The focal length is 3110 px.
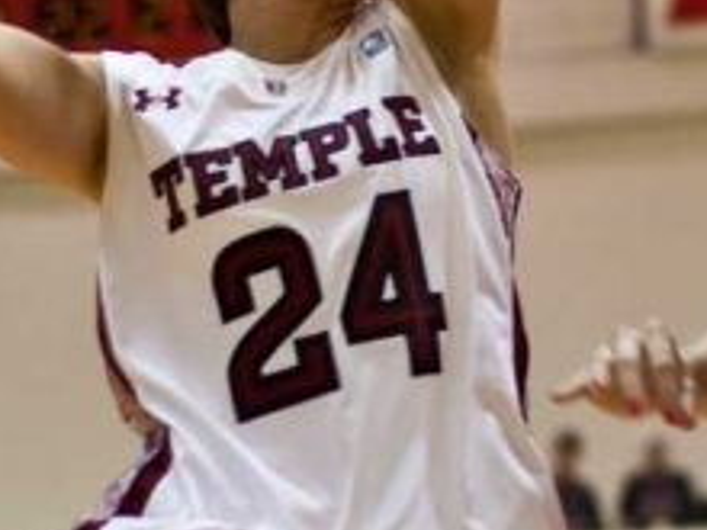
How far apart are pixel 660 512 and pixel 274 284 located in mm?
10481

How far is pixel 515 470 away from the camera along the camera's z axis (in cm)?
378

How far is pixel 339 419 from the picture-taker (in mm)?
3689

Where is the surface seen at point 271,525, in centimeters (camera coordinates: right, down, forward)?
(-10, 30, 366)

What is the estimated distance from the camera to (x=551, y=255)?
50.7 ft

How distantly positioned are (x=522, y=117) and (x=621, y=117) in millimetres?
495

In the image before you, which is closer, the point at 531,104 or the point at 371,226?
the point at 371,226

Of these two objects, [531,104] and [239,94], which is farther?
[531,104]

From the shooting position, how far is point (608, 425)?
15168mm

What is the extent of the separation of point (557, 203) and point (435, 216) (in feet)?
38.4

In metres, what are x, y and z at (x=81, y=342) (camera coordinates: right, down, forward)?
(-1.39, 0.39, 15.97)

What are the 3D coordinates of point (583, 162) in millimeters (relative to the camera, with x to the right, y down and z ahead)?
(1146, -512, 15489)

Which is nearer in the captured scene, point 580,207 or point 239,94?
point 239,94

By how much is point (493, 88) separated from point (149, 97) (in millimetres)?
455

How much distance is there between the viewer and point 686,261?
15.3m

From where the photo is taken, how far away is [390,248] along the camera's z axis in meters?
3.77

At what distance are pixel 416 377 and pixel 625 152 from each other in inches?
465

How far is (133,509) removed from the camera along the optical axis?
12.2 ft

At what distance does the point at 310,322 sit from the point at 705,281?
1165 cm

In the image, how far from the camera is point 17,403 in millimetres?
15983

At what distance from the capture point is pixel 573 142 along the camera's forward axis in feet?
50.9
